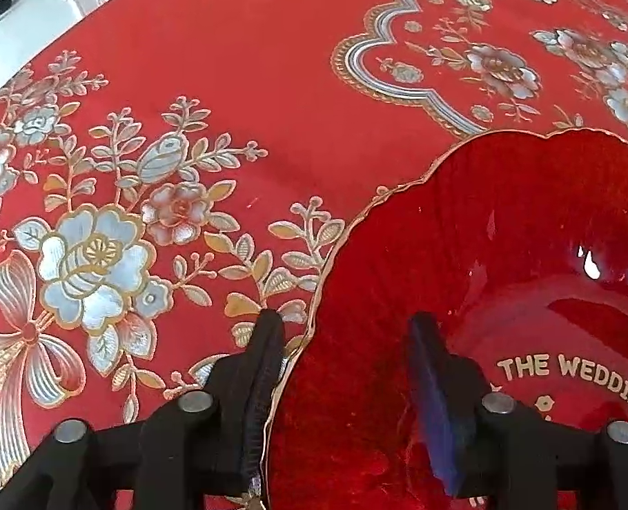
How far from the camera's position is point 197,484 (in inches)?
2.60

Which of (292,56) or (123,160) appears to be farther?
(292,56)

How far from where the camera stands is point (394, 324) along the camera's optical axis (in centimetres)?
11.1

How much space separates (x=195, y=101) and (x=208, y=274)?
8.6cm

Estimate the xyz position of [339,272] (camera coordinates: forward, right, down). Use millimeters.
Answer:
(96, 6, 4)

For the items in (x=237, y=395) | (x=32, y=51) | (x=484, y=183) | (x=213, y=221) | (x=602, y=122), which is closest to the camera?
(x=237, y=395)

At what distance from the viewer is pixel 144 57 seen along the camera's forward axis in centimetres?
19.5

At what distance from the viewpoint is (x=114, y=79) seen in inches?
7.34

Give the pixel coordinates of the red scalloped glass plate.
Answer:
(542, 268)

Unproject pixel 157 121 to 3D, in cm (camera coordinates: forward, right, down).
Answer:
(17.4, -7.0, -5.8)

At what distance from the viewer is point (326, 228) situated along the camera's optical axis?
153mm

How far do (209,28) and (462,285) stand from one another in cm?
18.7

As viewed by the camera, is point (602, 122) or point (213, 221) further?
point (602, 122)

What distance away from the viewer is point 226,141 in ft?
0.556

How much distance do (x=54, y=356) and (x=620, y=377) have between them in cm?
20.4

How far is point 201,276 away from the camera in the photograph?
14.3 centimetres

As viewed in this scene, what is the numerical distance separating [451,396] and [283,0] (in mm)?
234

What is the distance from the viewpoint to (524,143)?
117mm
